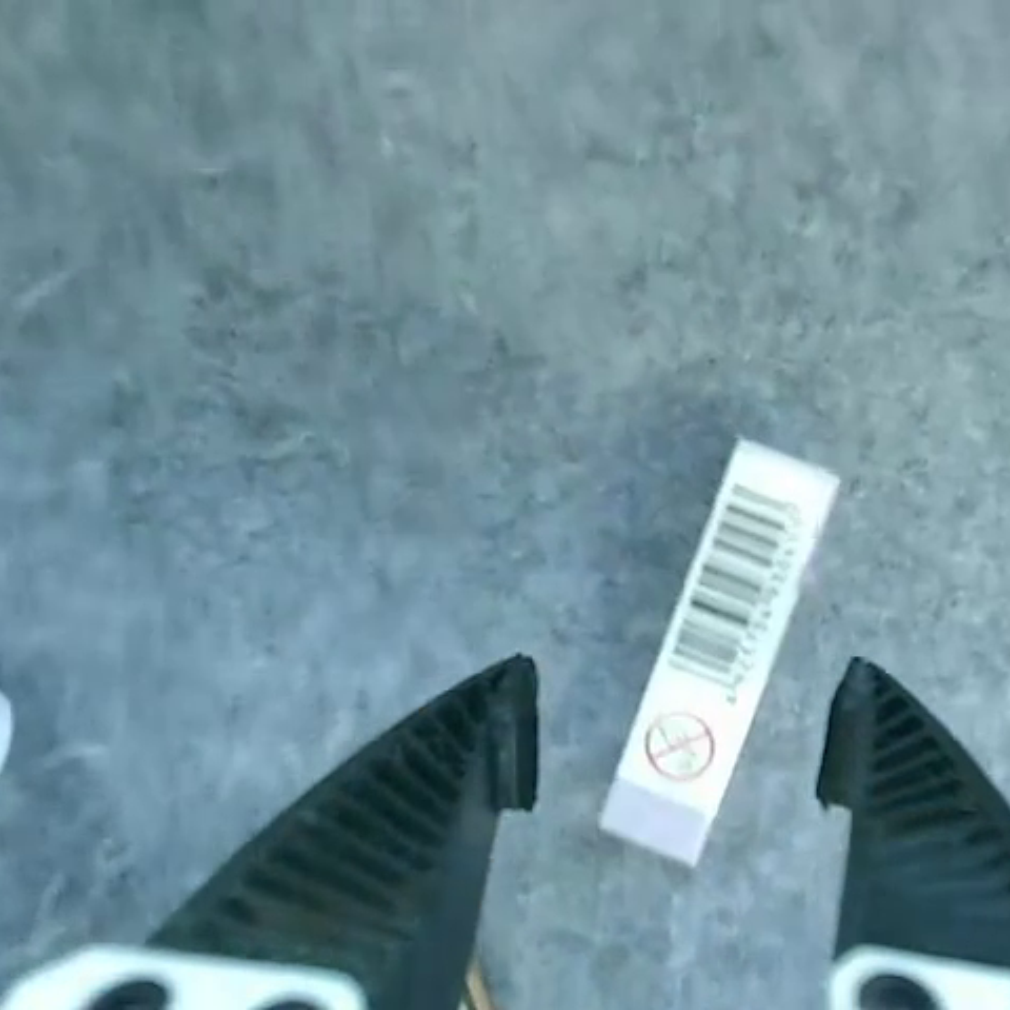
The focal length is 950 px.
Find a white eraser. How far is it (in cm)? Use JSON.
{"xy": [773, 506], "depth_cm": 13.3}
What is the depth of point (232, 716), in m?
0.158
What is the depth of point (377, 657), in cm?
15.5
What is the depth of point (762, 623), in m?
0.134
